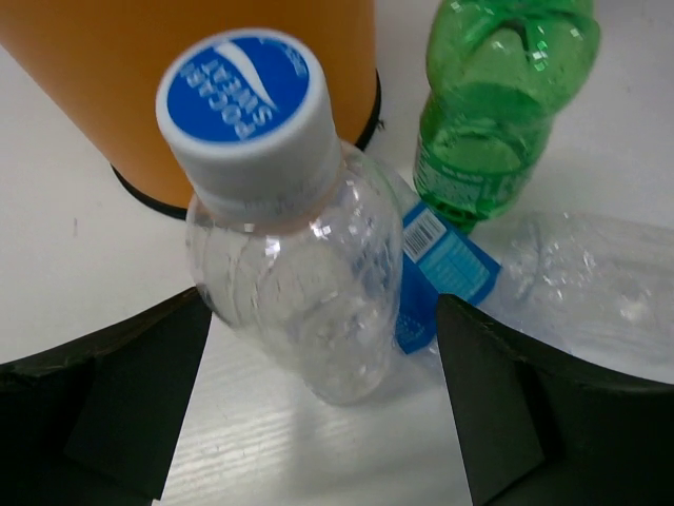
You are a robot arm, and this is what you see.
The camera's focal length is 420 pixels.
### To shift the view from the green bottle at (x=509, y=62) toward the blue-capped bottle at (x=296, y=234), should the camera pan right or left?
Left

### A list of the two items meant to run from left to right was accidentally written right to left. Which item heads that mistaken list, the green bottle at (x=509, y=62) or the blue-capped bottle at (x=296, y=234)?
The green bottle

